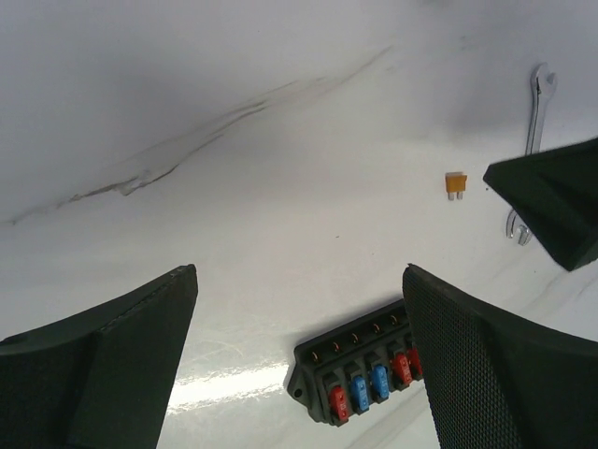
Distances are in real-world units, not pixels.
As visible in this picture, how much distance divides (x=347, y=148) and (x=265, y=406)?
173mm

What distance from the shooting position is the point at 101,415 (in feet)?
0.264

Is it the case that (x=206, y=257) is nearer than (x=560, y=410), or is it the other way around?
(x=560, y=410)

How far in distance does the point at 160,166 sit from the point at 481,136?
247mm

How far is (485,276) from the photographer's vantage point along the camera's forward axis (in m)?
0.307

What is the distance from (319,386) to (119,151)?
0.562 feet

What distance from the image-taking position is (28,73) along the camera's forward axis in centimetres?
16.7

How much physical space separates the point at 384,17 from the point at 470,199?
15.2cm

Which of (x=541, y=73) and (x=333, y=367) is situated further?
(x=541, y=73)

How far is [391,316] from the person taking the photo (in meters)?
0.253

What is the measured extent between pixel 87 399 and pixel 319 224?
0.175m

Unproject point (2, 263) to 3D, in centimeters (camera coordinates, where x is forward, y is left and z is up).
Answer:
(16.8, 13.7, -1.7)

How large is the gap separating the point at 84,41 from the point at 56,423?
0.176 metres

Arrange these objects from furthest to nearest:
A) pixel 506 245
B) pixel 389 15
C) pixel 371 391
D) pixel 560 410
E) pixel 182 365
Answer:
pixel 506 245, pixel 389 15, pixel 371 391, pixel 182 365, pixel 560 410

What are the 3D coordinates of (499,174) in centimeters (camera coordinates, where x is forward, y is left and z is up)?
(22.1, -12.2, 3.1)

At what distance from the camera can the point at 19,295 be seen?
17.1 cm

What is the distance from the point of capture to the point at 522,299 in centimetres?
33.1

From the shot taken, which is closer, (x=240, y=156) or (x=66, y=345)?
(x=66, y=345)

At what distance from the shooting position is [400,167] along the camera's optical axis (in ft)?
0.857

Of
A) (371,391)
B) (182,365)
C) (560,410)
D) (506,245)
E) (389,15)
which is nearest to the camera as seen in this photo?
(560,410)

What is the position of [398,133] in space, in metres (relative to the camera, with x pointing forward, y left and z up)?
(0.258, -0.070, 0.066)

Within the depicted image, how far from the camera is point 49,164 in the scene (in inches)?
6.79

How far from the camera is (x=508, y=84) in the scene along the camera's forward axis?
0.304 metres
